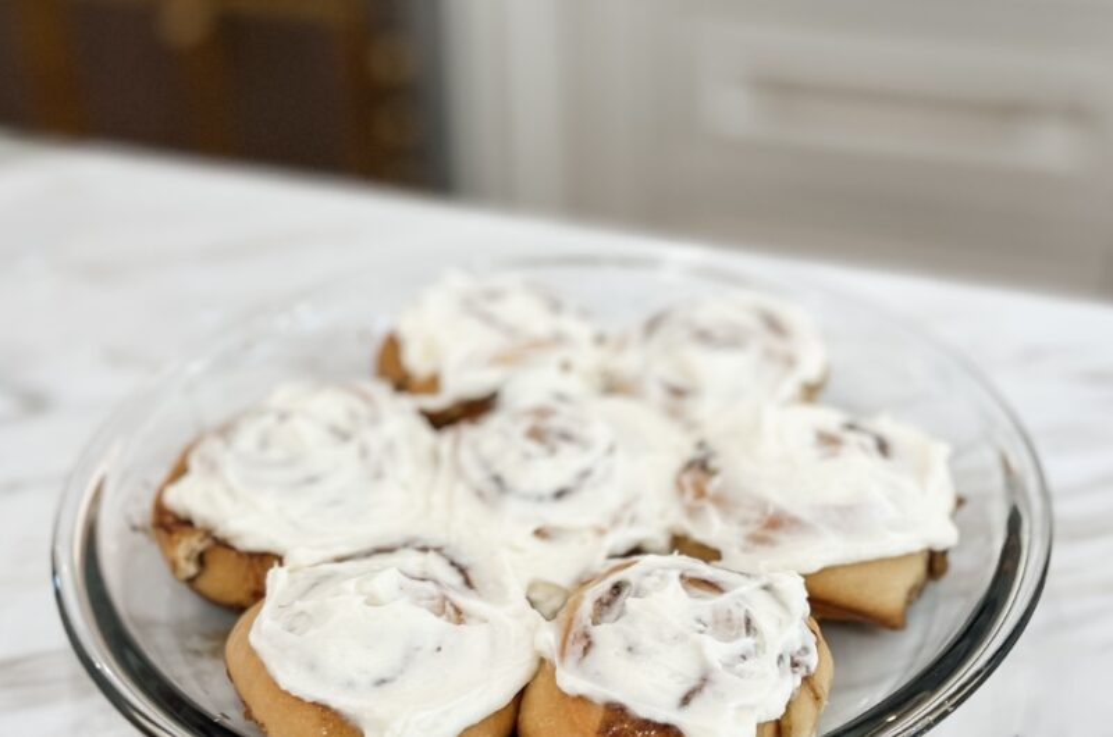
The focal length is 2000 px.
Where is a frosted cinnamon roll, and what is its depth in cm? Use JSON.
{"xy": [679, 655], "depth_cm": 44.4}
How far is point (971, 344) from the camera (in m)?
0.638
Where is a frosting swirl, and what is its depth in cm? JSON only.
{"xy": [310, 470], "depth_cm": 51.6}
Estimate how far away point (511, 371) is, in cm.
56.7
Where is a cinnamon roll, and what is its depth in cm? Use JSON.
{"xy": [822, 505], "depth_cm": 49.7}
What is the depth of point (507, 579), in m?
0.481
